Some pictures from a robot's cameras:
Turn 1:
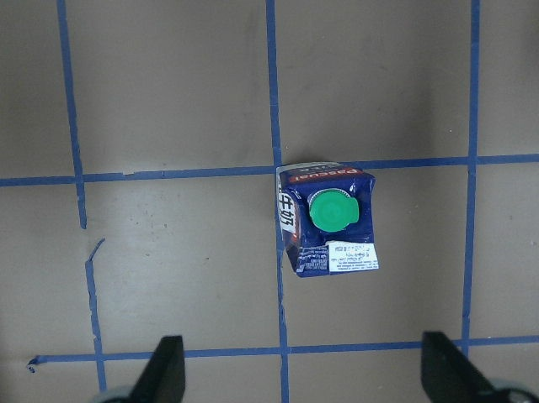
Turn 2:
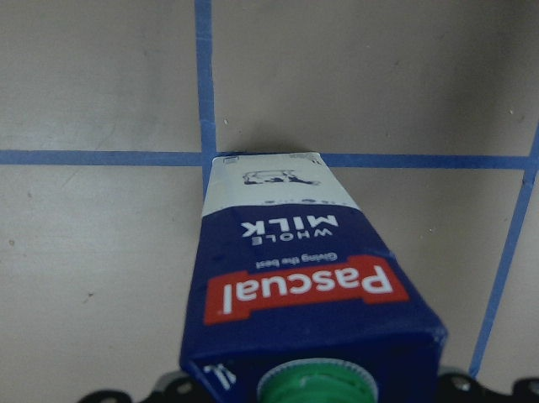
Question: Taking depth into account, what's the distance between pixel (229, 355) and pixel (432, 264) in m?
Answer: 0.252

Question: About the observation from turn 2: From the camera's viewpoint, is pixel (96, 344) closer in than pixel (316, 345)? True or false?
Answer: False.

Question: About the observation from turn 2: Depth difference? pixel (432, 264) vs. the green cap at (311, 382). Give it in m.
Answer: 0.208

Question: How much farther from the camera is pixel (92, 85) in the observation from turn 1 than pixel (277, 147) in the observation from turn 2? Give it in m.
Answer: 0.196

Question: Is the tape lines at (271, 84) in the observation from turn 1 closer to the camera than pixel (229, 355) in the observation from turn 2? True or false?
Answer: False.

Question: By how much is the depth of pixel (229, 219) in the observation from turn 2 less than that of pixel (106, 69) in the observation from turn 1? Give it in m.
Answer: 0.285

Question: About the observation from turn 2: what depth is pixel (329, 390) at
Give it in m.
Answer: 0.107

